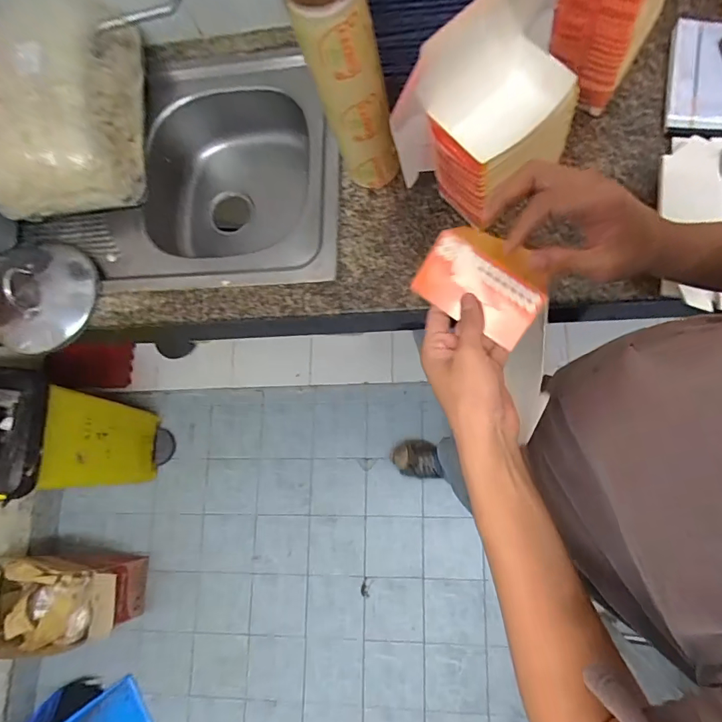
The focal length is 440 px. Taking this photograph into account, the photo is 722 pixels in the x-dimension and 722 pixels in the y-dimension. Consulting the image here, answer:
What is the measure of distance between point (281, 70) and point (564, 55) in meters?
0.520

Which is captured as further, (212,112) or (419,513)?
(419,513)

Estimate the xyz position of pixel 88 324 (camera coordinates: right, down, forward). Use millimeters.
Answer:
(-486, -59, 884)

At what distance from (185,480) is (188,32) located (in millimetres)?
1287

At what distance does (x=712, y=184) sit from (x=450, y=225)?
0.419m

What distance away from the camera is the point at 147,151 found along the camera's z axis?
96.2 centimetres

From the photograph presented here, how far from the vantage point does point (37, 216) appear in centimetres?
90.3

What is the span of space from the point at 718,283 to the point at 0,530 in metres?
1.985

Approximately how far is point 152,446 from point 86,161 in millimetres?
1021

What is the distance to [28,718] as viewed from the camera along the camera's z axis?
143.3 centimetres

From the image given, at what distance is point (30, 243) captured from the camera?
36.64 inches

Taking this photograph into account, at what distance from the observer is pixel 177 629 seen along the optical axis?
1512 mm

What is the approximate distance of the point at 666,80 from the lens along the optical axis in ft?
2.428

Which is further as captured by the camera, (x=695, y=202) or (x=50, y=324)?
(x=50, y=324)

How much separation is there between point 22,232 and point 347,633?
1.359 metres

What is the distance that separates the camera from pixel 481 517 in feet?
1.126

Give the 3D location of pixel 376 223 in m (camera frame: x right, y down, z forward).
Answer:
(0.036, -0.235, 0.803)

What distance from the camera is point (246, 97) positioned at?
0.957 metres

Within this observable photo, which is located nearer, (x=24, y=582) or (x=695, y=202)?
(x=695, y=202)

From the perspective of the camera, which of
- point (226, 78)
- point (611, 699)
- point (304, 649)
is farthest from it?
point (304, 649)

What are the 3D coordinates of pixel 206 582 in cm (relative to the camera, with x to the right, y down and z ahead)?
(-51.6, 77.2, 154.1)

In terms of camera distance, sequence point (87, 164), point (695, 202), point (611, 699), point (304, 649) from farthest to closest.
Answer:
1. point (304, 649)
2. point (87, 164)
3. point (695, 202)
4. point (611, 699)

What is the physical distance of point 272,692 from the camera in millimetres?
1414
